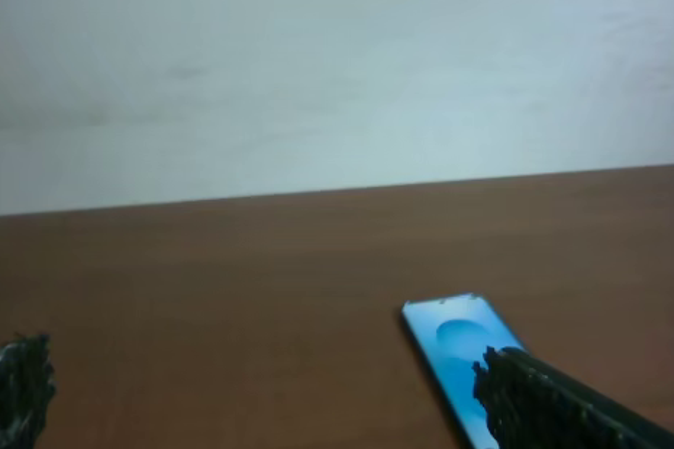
**Question:** What is the remaining forward travel for the fingers to reach the phone? Round it.
**Answer:** 23 cm

**Question:** Should the hand be moved left or right to match up with the phone?
**Answer:** Right

